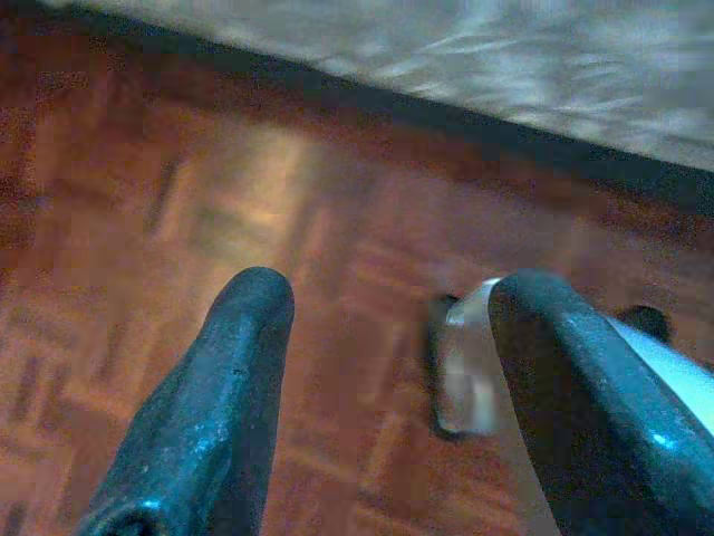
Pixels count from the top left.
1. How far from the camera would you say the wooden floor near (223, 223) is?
It's roughly 0.681m from the lens.
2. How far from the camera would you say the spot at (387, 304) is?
It's roughly 0.659m from the lens.
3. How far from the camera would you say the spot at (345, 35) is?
It's roughly 0.369m from the lens.
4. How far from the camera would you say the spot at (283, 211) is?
It's roughly 0.670m from the lens.
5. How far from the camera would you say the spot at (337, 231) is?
It's roughly 0.662m from the lens.
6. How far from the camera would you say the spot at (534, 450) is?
It's roughly 0.083m from the lens.
